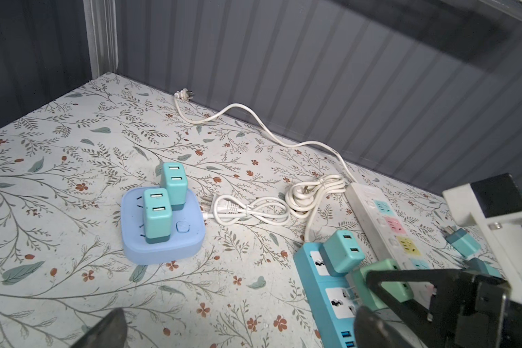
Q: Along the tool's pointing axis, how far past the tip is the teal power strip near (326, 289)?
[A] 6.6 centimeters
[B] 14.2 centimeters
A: B
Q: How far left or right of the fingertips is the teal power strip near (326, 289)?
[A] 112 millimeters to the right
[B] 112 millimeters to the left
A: A
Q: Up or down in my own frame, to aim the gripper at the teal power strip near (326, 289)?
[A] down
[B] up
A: A
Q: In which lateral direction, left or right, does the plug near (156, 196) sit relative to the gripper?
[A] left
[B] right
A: A
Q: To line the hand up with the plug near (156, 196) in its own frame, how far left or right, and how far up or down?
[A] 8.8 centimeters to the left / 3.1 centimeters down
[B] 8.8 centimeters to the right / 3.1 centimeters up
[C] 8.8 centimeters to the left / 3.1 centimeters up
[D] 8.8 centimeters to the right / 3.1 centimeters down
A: A
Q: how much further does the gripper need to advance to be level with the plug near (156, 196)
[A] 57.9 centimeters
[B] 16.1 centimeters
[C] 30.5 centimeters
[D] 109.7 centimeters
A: B
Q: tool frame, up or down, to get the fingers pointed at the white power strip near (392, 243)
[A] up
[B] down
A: B
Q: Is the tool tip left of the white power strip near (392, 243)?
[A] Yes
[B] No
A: A
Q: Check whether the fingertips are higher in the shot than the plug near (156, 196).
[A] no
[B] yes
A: A
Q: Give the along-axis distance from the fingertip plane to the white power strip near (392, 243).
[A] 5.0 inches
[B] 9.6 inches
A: B
